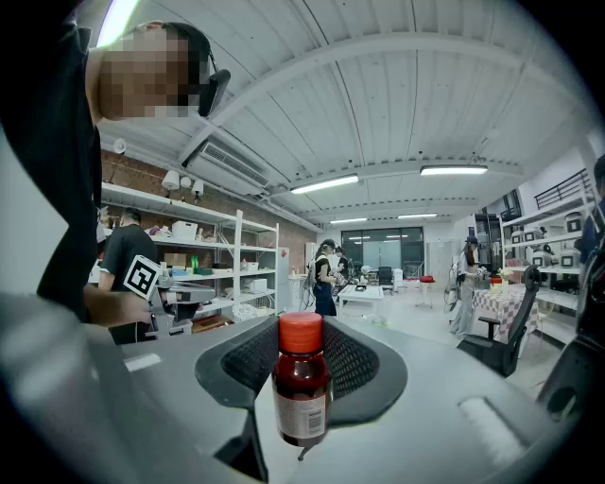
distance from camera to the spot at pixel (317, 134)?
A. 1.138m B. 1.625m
B
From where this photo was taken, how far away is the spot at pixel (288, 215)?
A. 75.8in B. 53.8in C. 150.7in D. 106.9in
C
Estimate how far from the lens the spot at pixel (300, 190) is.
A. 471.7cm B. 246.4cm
B
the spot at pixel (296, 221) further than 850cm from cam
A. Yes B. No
B
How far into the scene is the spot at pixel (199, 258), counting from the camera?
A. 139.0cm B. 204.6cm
B
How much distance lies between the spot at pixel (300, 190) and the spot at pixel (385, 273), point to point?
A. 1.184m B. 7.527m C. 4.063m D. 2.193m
C
